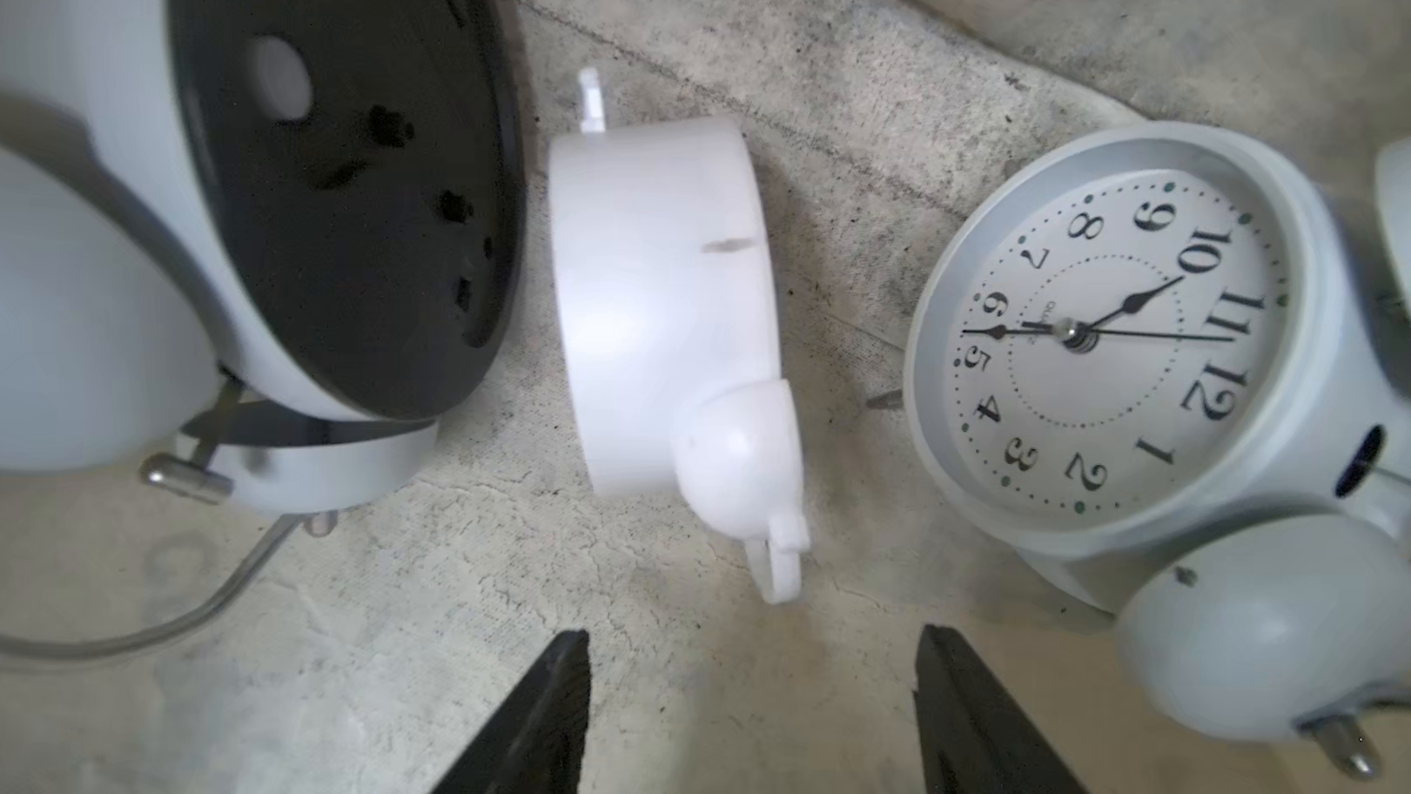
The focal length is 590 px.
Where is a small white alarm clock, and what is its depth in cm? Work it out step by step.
Pixel: (665, 299)
Opposite edges: (564, 355), (777, 321)
Size in the image = √((777 - 564)² + (355 - 321)²) = 216 px
Real size ≈ 4.1 cm
Depth = focal length × real size / size in the image = 590 × 4.1 / 216 = 11.2 cm
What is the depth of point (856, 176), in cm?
20.2
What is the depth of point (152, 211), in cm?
8.2
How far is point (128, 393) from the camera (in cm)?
8.3
